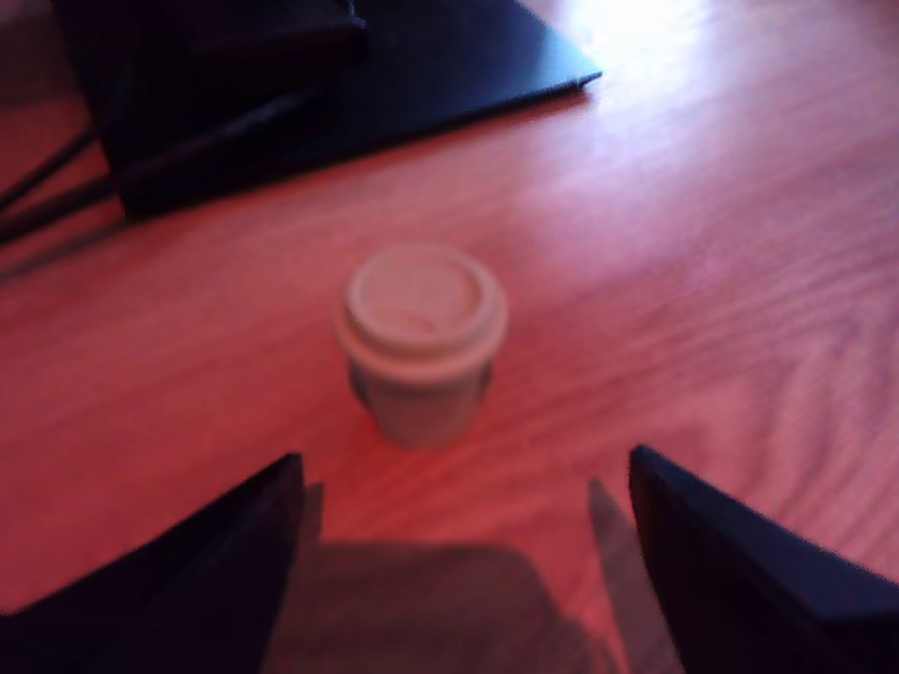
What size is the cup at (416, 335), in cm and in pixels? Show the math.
Actual span ~ 4.7 cm
Endpoints: (383, 432), (447, 248)
Span in the image = sqrt((447 - 383)**2 + (432 - 248)**2) = 195 px
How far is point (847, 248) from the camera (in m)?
0.218
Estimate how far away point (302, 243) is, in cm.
22.3
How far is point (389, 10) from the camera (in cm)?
31.1
